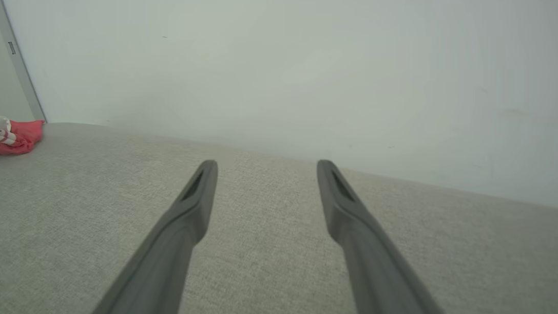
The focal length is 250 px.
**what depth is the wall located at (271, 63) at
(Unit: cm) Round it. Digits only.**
47

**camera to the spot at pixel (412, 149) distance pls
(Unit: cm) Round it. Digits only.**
45

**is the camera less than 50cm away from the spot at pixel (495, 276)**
yep

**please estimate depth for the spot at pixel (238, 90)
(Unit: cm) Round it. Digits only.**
52

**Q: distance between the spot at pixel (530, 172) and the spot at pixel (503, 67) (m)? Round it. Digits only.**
0.18

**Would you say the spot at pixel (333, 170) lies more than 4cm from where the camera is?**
yep

